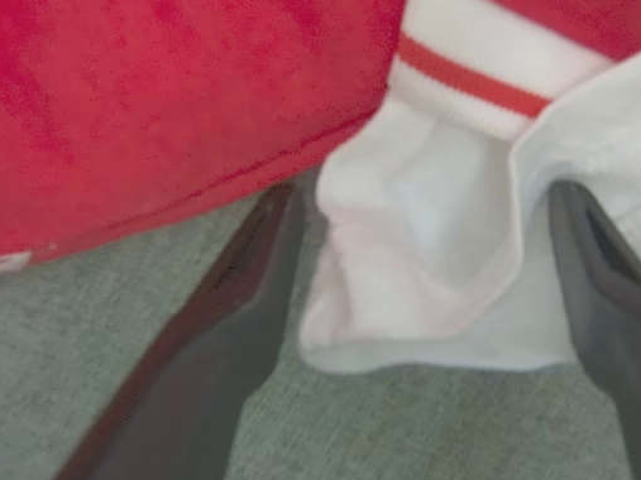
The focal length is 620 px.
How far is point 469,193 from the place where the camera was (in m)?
0.101

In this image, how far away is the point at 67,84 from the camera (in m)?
0.102

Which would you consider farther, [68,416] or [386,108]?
[68,416]

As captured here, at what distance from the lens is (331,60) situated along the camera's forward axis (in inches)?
3.86

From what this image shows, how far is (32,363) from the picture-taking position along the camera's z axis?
0.120m

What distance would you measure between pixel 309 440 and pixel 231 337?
0.054 metres

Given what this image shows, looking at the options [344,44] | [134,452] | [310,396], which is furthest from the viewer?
[310,396]

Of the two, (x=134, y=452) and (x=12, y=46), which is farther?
(x=12, y=46)

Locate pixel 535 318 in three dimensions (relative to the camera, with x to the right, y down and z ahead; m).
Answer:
(0.037, 0.014, 0.104)

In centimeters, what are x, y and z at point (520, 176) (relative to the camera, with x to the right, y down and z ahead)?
(3.2, -1.0, 9.5)

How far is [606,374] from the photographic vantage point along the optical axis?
78 millimetres

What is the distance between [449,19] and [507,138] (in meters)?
0.021

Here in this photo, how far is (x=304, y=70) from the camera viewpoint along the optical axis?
9.8cm

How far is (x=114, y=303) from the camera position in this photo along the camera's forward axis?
114 millimetres

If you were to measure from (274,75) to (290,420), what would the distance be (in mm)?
64

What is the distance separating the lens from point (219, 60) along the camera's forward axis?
3.85 inches

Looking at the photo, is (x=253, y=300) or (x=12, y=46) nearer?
(x=253, y=300)

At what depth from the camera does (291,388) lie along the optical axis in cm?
11.9

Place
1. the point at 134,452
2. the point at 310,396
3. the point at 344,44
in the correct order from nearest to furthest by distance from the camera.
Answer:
the point at 134,452, the point at 344,44, the point at 310,396

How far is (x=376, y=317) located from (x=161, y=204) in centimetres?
4.0

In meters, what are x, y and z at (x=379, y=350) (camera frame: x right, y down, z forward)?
(0.010, 0.019, 0.107)

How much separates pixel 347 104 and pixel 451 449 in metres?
0.069
